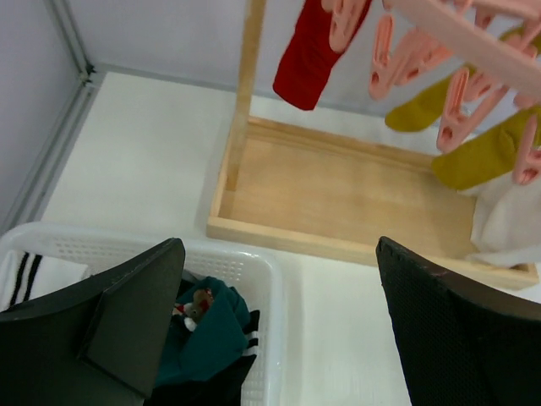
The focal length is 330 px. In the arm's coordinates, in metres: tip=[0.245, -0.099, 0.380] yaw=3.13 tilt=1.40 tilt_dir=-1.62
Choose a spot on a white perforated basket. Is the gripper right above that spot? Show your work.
White perforated basket: at (250, 271)
Going straight down, the gripper lands at: (236, 337)
Error right in the picture ≈ 0.016 m
Error up in the picture ≈ 0.090 m
Picture right, in the arm's axes = (cos(yaw), sin(yaw)) = (cos(3.13), sin(3.13)) = (-1.000, 0.012)
Picture up, in the arm's axes = (-sin(yaw), cos(yaw)) = (-0.012, -1.000)
Move = error right × picture right + error up × picture up = 0.016 × (-1.000, 0.012) + 0.090 × (-0.012, -1.000) = (-0.017, -0.090) m
New position = tip + move = (0.245, -0.099) + (-0.017, -0.090) = (0.228, -0.189) m
Distance to move = √((-0.017)² + (-0.090)²) = 0.092 m
Lined up (within 0.02 m)? 0.092 ≥ 0.02, so no
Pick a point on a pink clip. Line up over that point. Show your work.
Pink clip: at (344, 24)
Going straight down, the gripper lands at: (236, 337)
Error right in the picture ≈ 0.062 m
Error up in the picture ≈ 0.215 m
Picture right, in the arm's axes = (cos(yaw), sin(yaw)) = (cos(3.13), sin(3.13)) = (-1.000, 0.012)
Picture up, in the arm's axes = (-sin(yaw), cos(yaw)) = (-0.012, -1.000)
Move = error right × picture right + error up × picture up = 0.062 × (-1.000, 0.012) + 0.215 × (-0.012, -1.000) = (-0.065, -0.214) m
New position = tip + move = (0.245, -0.099) + (-0.065, -0.214) = (0.180, -0.313) m
Distance to move = √((-0.065)² + (-0.214)²) = 0.224 m
Already lined up (within 0.02 m)? 0.224 ≥ 0.02, so no
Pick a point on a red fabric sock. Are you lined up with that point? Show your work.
Red fabric sock: at (308, 59)
Going straight down, the gripper lands at: (236, 337)
Error right in the picture ≈ 0.046 m
Error up in the picture ≈ 0.238 m
Picture right, in the arm's axes = (cos(yaw), sin(yaw)) = (cos(3.13), sin(3.13)) = (-1.000, 0.012)
Picture up, in the arm's axes = (-sin(yaw), cos(yaw)) = (-0.012, -1.000)
Move = error right × picture right + error up × picture up = 0.046 × (-1.000, 0.012) + 0.238 × (-0.012, -1.000) = (-0.049, -0.237) m
New position = tip + move = (0.245, -0.099) + (-0.049, -0.237) = (0.196, -0.336) m
Distance to move = √((-0.049)² + (-0.237)²) = 0.242 m
Lined up (within 0.02 m)? 0.242 ≥ 0.02, so no
